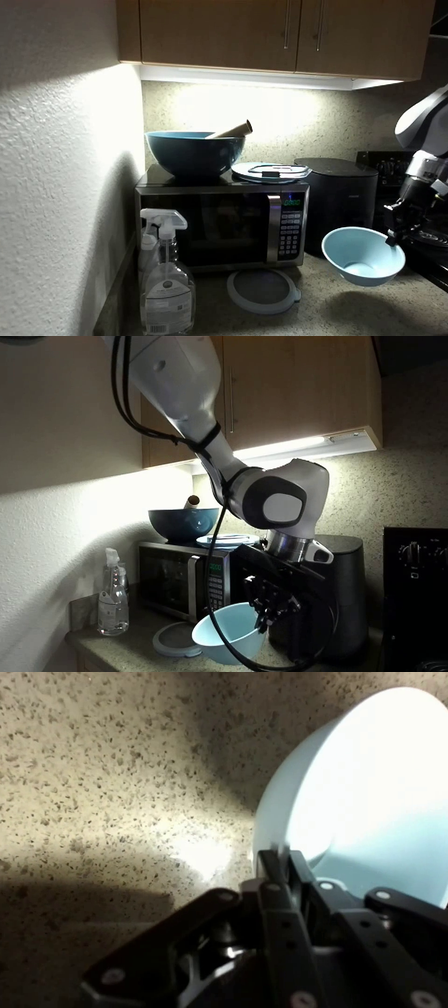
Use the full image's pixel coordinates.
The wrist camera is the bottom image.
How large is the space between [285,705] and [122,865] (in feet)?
0.643

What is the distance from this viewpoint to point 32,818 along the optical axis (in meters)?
0.257

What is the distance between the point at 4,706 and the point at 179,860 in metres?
0.174

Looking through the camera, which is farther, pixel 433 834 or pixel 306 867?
pixel 433 834

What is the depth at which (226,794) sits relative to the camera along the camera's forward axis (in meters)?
0.306

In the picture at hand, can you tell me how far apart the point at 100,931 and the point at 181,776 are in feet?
0.520

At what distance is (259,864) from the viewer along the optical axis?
165mm

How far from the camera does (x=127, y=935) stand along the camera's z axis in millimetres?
322

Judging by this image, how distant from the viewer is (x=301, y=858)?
159mm

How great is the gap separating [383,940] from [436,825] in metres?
0.169

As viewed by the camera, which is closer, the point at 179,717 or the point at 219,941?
the point at 219,941

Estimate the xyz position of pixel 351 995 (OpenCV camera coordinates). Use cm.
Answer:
(3.0, 3.7, 8.1)

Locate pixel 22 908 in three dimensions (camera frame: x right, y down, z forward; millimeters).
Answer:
(-165, 56, 278)

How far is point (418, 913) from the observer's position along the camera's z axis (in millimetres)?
111

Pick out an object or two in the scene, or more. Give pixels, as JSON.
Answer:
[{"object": "bowl", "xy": [386, 765]}]

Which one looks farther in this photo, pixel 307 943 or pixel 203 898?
pixel 203 898

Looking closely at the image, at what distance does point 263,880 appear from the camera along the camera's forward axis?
0.461ft

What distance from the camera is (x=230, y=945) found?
0.402 feet
